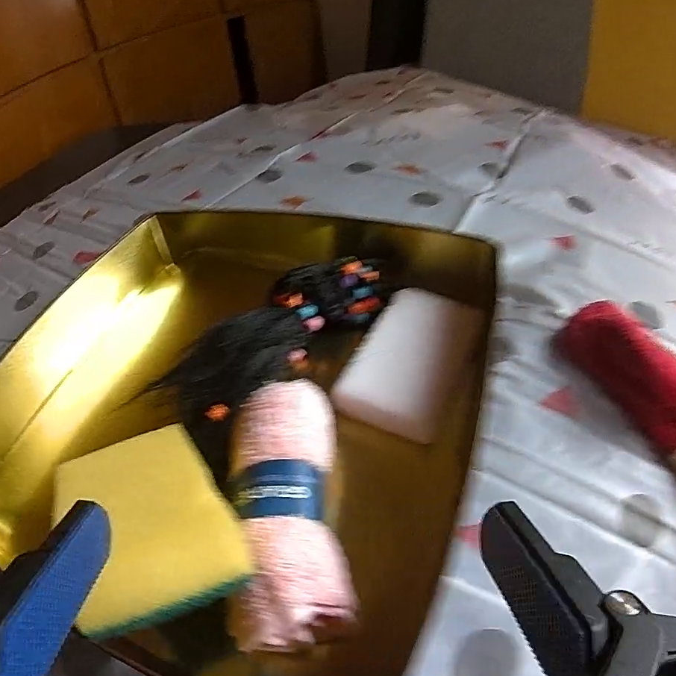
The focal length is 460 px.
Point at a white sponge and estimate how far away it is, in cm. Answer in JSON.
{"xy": [410, 364], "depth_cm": 23.8}
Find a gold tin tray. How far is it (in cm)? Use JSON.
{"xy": [59, 372], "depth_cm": 29.6}
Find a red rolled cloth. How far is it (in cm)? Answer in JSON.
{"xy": [633, 372], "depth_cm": 21.5}
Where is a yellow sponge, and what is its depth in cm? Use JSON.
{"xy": [148, 507], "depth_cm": 17.1}
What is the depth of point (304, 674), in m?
0.162
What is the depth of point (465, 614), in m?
0.169
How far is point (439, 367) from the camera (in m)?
0.235
